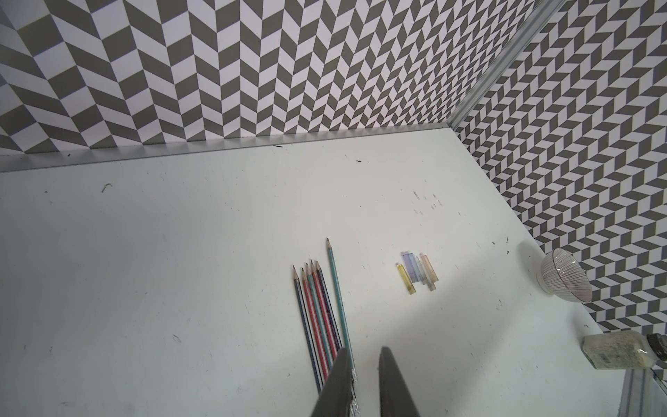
[request] Is distance camera to the pulled-off covers seen at (419, 274) smaller than 30 centimetres? Write 1 for yes and 0 for no.
[reply] 0
[request] Depth to the point at (358, 25), please.
[reply] about 34 centimetres
[request] How far is the pulled-off covers seen at (419, 274) from the point at (406, 254)?
[reply] about 4 centimetres
[request] How far away does the point at (533, 147) sit from the point where this was shot?
[reply] about 63 centimetres
